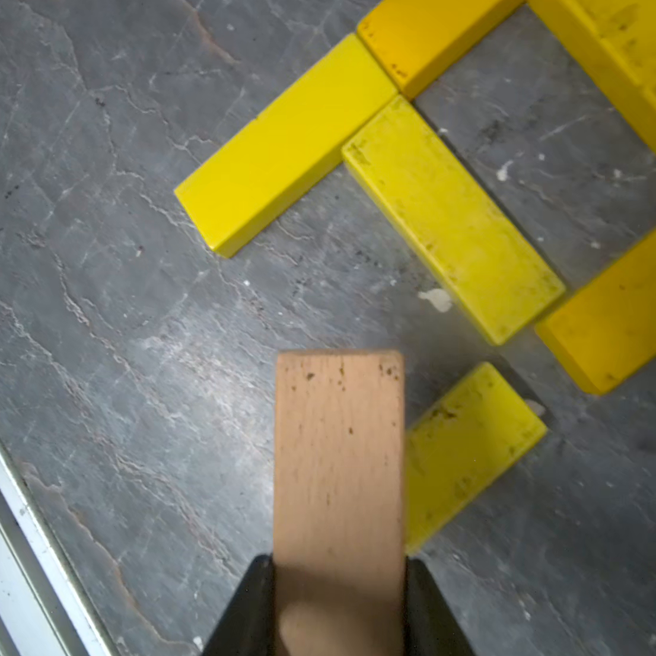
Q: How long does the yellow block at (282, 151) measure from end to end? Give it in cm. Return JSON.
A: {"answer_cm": 8.7}
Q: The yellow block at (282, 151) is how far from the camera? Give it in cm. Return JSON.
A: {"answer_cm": 14.9}
